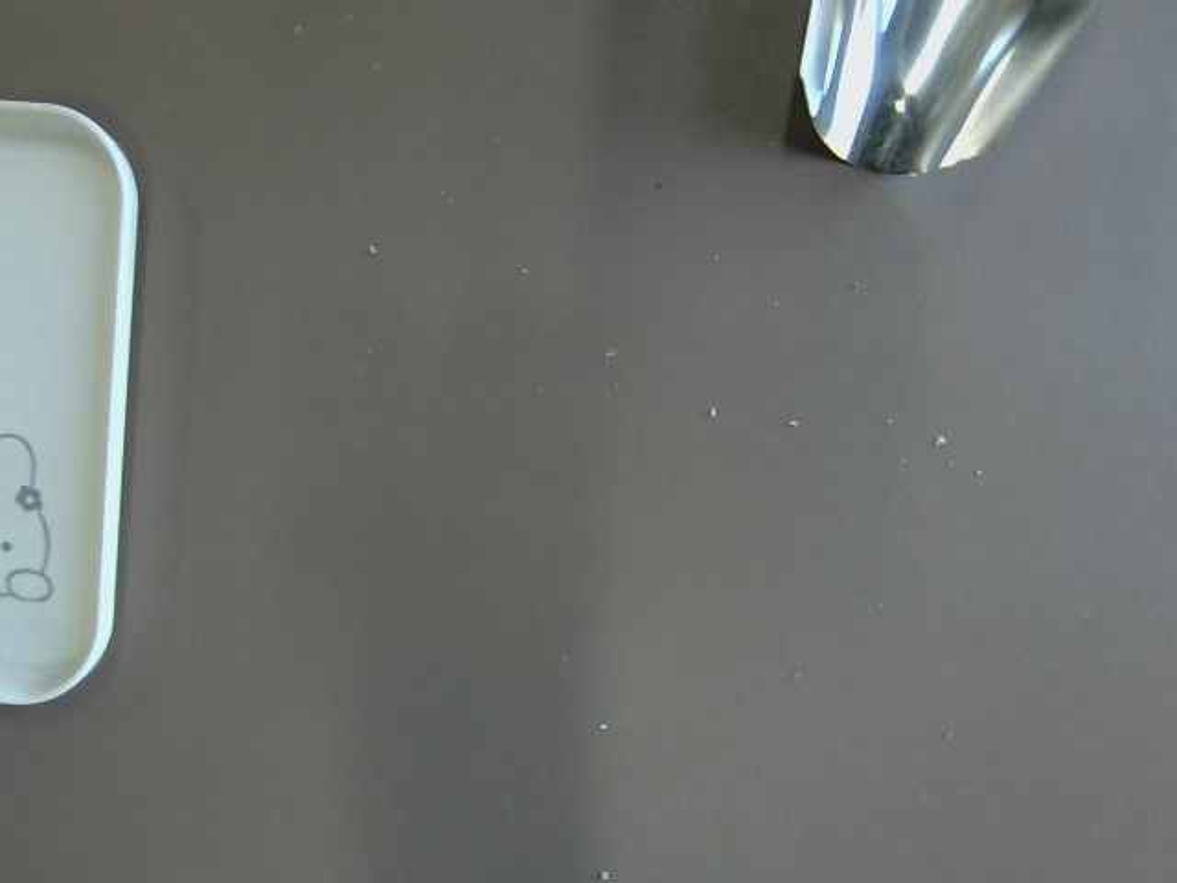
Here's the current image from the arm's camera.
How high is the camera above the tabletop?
31.0 cm
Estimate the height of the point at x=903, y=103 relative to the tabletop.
1.8 cm
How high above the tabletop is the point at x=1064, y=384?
0.0 cm
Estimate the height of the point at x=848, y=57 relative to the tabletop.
2.4 cm
